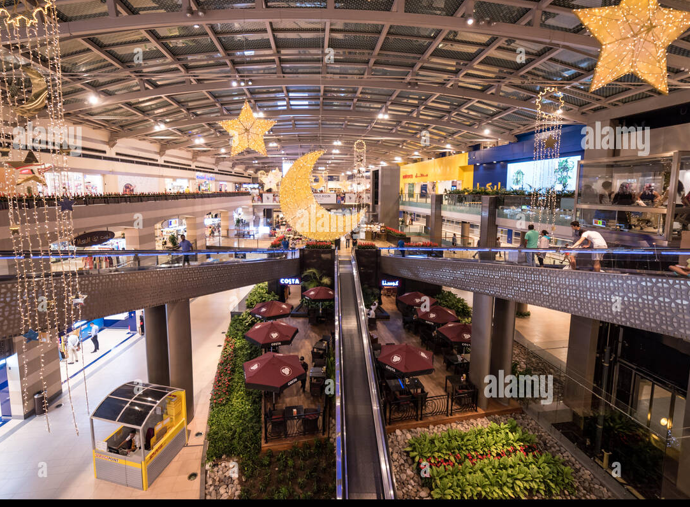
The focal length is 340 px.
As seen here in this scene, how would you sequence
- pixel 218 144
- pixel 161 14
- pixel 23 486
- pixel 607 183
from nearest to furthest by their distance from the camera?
pixel 23 486 → pixel 161 14 → pixel 607 183 → pixel 218 144

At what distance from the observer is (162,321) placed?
9.22m

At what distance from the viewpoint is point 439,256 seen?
1217 centimetres

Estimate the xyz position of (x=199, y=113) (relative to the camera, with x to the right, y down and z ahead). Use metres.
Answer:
(-9.49, -9.12, 21.51)

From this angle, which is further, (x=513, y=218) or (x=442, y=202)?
(x=442, y=202)

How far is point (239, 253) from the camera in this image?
1132cm

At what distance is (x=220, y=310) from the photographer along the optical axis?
19938 mm

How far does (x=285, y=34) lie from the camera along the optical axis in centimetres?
1252

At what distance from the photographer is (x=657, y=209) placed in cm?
933

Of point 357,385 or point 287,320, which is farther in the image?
point 287,320

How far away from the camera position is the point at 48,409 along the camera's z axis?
959 cm

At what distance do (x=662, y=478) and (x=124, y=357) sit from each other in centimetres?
1697

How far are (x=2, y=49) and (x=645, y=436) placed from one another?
570 inches

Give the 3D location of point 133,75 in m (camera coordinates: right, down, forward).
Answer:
(-9.04, -7.60, 14.01)

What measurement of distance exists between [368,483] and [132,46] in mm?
15231

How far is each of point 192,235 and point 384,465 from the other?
27551 mm

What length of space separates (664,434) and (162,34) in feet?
59.9

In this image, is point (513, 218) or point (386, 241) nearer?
point (513, 218)

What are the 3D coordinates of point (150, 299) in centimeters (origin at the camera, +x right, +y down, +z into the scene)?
(-469, 111, 797)

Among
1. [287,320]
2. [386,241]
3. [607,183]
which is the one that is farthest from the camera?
[386,241]

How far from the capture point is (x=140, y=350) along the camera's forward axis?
14121mm

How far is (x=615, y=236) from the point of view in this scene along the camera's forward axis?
33.9 feet

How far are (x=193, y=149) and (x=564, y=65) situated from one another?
106 ft
